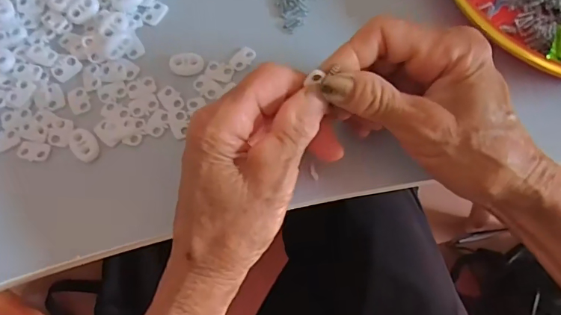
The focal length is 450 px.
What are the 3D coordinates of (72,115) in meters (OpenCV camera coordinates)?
(-0.131, -0.027, 0.281)

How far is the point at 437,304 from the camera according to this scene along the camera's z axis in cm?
38.7

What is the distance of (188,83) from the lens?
288 mm

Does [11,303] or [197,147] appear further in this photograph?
[11,303]

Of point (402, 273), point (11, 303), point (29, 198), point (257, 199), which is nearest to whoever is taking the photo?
point (257, 199)

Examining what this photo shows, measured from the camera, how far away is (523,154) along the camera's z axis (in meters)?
0.214

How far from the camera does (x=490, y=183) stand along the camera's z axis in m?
0.215

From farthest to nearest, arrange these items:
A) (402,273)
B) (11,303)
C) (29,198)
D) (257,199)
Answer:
1. (11,303)
2. (402,273)
3. (29,198)
4. (257,199)

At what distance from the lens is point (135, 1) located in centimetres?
30.4

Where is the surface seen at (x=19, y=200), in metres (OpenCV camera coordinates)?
(-0.155, 0.026, 0.264)

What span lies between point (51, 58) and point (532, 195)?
29.3 centimetres

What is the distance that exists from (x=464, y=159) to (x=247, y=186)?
0.104 meters

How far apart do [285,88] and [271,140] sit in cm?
3.2

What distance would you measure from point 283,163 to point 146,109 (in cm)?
11.9

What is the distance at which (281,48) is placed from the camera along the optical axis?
29.6cm

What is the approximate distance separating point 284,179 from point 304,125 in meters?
0.029

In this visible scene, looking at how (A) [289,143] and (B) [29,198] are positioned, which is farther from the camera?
(B) [29,198]

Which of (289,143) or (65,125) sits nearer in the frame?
(289,143)

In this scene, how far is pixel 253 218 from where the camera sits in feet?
0.676

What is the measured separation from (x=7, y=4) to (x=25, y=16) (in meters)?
0.012

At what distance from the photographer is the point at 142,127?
27.9 centimetres

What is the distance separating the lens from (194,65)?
0.291m

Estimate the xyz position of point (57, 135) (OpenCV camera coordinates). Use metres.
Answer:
(-0.138, -0.014, 0.274)
